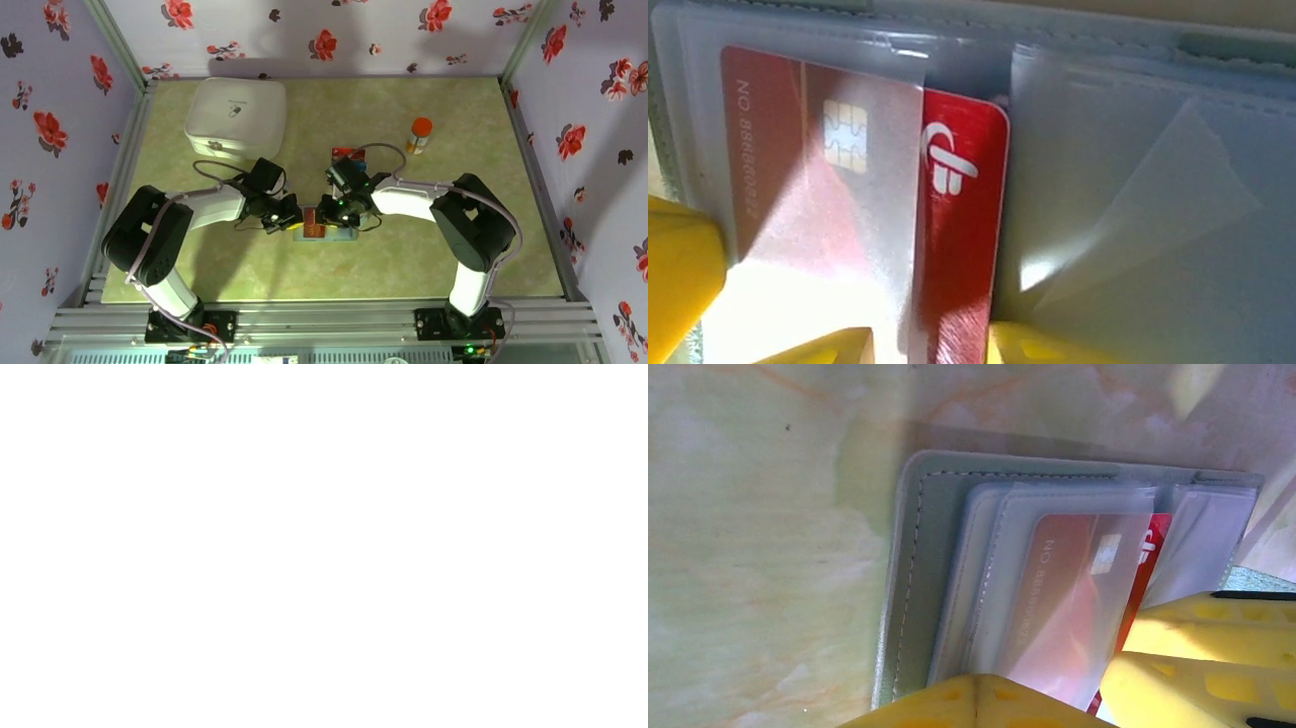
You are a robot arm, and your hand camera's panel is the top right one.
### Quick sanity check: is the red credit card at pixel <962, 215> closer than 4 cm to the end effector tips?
yes

